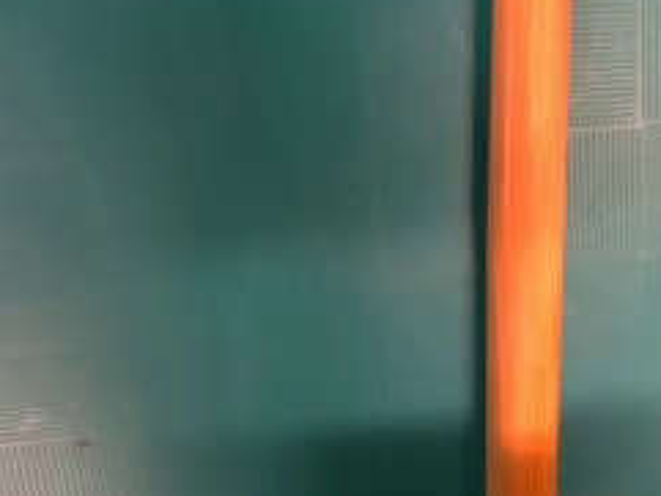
Input: What's the range from the camera to the spot at column 47, row 330? Report lengths in metres.
Output: 0.085 metres
Input: how far between the spot at column 659, row 138 and the spot at column 379, row 108
Report lengths in metres.
Output: 0.027 metres
Input: Say the depth of the spot at column 659, row 138. Report lengths in metres.
Output: 0.081 metres
Input: Depth to the spot at column 379, row 108, please. Report lengths in metres.
Output: 0.081 metres
Input: From the spot at column 86, row 250, how far is the spot at column 72, row 442? Report lengths in metres.
Output: 0.018 metres
